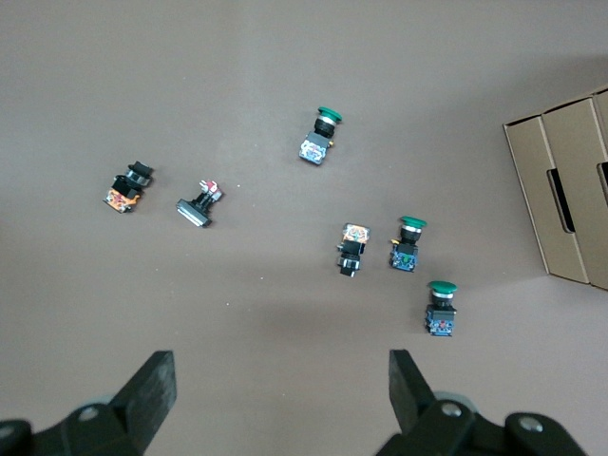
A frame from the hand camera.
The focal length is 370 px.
Input: What's the distance to the spot at pixel (572, 374) from the camera position?
Output: about 57.8 cm
Input: Guess how far the spot at pixel (570, 215) is from the lens.
Output: about 47.7 cm
Input: Where along the depth axis is the spot at pixel (587, 419), counting from the camera?
Output: about 58.2 cm
Input: From this vantage point, how far off is the spot at pixel (405, 376)?
Output: about 12.6 cm
